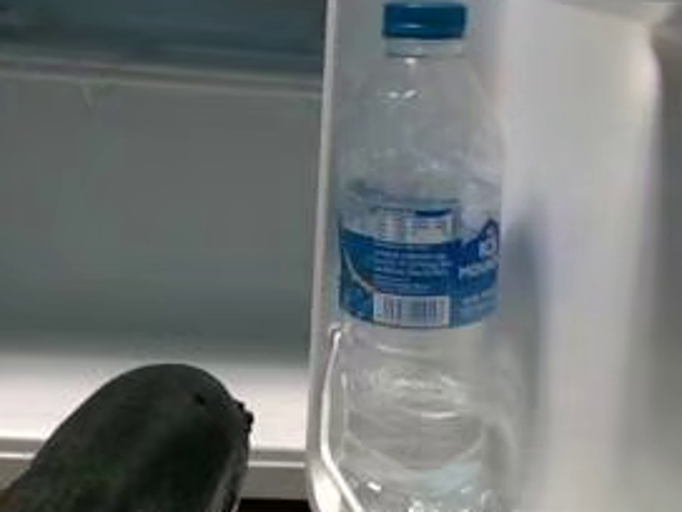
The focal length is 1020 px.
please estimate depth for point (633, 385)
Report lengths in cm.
Maybe 32.8 centimetres.
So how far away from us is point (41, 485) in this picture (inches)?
Roughly 2.9 inches from the viewpoint.
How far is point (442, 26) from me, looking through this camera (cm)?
That's 35.1 centimetres.
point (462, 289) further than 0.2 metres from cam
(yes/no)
Yes.
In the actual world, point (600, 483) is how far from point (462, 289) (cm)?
Approximately 8.4 centimetres.
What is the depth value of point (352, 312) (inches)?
Around 14.9 inches.
